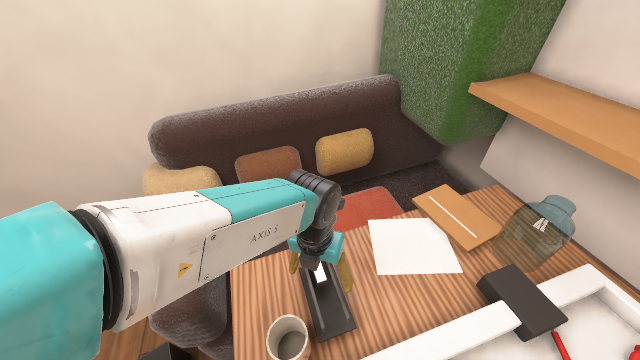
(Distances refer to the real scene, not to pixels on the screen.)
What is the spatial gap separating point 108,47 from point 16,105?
435 millimetres

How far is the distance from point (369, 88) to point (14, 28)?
1.284m

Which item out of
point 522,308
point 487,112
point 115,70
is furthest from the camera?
point 115,70

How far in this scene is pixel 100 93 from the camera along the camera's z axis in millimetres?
993

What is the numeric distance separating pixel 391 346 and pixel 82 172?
1.514 metres

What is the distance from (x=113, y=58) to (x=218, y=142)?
1.640 feet

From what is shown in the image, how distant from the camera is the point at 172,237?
0.148 metres

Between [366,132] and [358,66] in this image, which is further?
[358,66]

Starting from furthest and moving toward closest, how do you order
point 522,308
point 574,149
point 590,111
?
1. point 574,149
2. point 590,111
3. point 522,308

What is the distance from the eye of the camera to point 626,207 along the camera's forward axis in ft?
2.214

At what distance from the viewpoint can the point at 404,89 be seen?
109.6 centimetres

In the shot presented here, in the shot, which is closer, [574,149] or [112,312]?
[112,312]

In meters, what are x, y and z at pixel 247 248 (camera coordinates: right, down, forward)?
(-0.065, 0.062, 0.217)

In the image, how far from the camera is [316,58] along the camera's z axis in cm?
116.7

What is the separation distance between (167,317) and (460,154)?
1.567 metres

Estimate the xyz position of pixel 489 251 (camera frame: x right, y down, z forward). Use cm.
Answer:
(46.6, 19.6, 66.3)

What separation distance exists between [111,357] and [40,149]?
1.023m

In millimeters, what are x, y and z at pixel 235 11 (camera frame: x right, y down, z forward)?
(-335, -668, 957)

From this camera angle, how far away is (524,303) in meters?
0.507

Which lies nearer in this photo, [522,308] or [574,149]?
[522,308]

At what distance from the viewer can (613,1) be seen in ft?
1.977

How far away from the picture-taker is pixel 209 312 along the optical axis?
0.770m

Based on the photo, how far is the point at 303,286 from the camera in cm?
61.0
